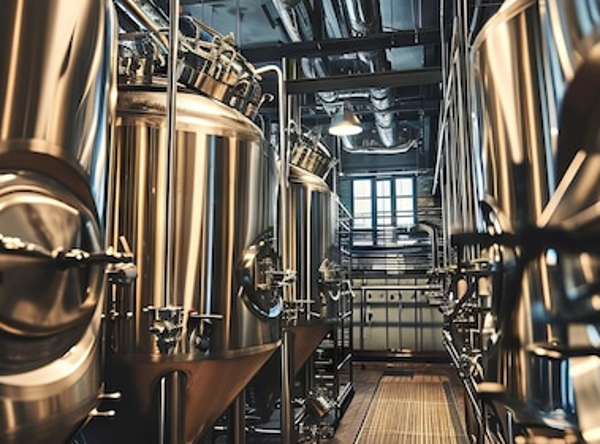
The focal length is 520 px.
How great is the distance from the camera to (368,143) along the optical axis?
8.27 metres

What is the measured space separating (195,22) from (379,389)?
446 cm

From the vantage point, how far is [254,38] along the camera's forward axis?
5645 mm

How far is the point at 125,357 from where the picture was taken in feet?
5.57

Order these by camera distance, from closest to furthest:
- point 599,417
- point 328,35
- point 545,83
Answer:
point 599,417
point 545,83
point 328,35

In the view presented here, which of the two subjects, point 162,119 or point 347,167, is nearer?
point 162,119

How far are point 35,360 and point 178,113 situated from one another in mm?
1122

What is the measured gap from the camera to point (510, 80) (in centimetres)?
111

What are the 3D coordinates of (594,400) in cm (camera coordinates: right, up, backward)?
(31, -19, -54)

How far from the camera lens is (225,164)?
1.93 m

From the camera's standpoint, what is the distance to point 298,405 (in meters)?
4.23

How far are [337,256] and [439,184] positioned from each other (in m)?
3.59

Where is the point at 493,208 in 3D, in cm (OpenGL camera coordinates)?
(43, 3, -116)

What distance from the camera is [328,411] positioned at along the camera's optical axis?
4.03 m

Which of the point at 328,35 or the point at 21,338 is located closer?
the point at 21,338

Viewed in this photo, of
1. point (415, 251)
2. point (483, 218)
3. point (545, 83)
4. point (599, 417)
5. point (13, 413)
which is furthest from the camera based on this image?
point (415, 251)

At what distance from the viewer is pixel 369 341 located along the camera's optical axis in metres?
8.08

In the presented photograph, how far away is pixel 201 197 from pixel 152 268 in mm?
302

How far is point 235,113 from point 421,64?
480 cm

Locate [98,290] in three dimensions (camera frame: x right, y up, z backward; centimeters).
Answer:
(-42, -14, -110)

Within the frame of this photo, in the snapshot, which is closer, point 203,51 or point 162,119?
point 162,119

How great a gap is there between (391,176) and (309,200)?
517cm

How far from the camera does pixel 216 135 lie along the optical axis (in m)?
1.91
